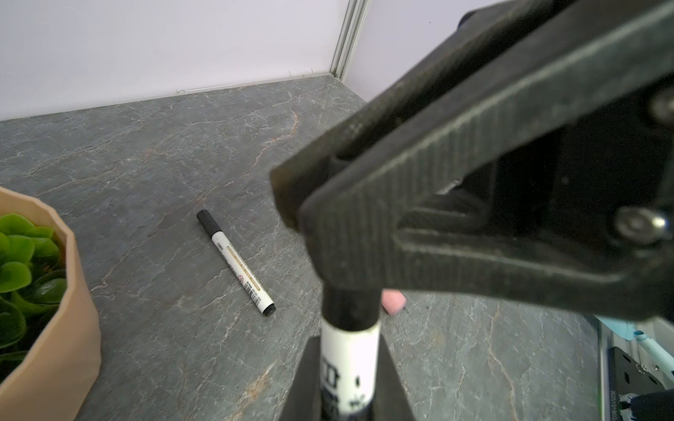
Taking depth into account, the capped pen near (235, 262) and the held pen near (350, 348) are 256 mm apart.
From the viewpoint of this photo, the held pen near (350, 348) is 58 mm away.
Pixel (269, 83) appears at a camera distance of 562 mm.
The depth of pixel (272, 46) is 551 mm.
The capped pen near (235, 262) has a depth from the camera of 288 mm.
